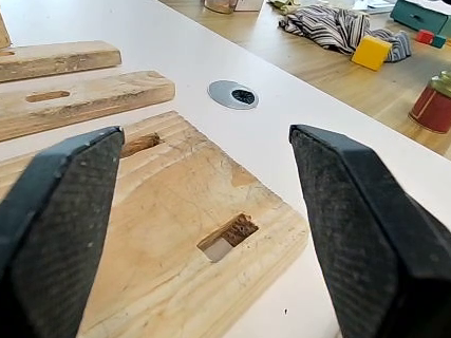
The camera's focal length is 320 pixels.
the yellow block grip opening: 0.049 m
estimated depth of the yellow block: 0.534 m
